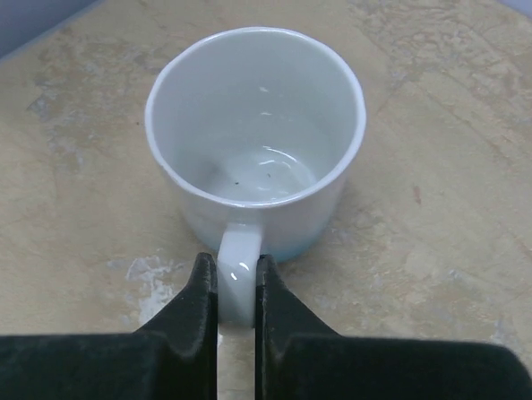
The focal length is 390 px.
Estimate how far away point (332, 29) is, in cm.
29.3
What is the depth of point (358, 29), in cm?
29.3
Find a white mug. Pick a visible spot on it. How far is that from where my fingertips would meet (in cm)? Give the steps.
Where the fingertips would meet: at (237, 261), depth ≈ 15.0 cm
White mug: at (257, 111), depth ≈ 20.5 cm
Forward = object depth - fingertip depth = 20.5 - 15.0 = 5.5 cm
Right of the fingertips ≈ 1.0 cm
Down from the fingertips ≈ -7.3 cm
Distance = √(forward² + right² + down²) = √(5.5² + 1.0² + (-7.3)²) = 9.2 cm
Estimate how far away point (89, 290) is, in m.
0.21
